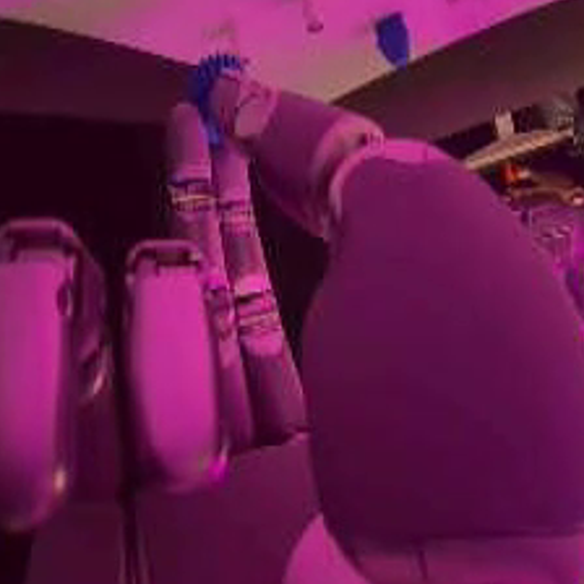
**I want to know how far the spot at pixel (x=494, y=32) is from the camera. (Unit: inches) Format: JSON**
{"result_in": 8.9}

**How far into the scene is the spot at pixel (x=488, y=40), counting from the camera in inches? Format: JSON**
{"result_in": 9.4}

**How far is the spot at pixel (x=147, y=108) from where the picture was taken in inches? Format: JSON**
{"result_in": 9.2}

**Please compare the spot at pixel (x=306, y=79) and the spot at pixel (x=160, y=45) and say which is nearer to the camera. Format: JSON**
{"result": "spot at pixel (x=160, y=45)"}

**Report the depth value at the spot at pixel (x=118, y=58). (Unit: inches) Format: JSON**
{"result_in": 6.4}

